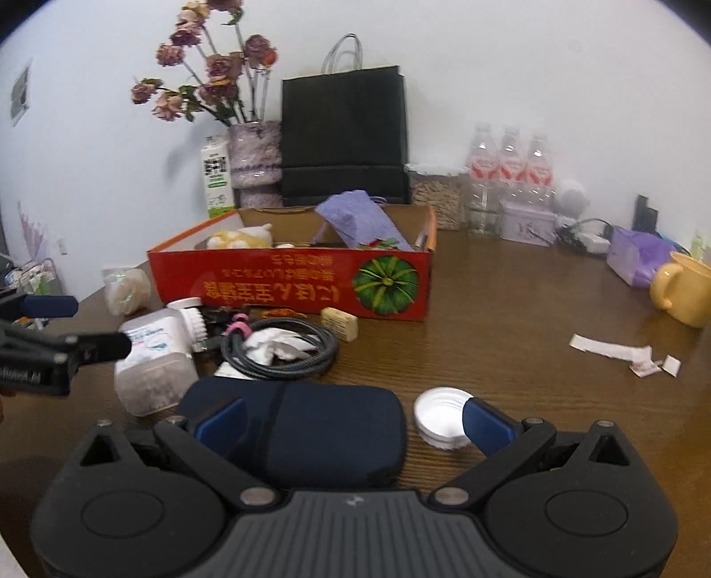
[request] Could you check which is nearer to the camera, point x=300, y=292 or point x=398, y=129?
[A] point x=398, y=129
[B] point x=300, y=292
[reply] B
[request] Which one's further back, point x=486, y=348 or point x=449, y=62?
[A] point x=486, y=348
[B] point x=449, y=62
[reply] B
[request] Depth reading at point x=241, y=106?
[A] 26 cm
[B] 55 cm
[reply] B
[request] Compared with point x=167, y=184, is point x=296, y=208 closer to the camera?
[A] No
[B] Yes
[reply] B
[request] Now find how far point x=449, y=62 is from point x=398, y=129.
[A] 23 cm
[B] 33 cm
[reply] A
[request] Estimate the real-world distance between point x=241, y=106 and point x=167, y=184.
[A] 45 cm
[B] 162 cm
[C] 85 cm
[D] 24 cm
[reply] A
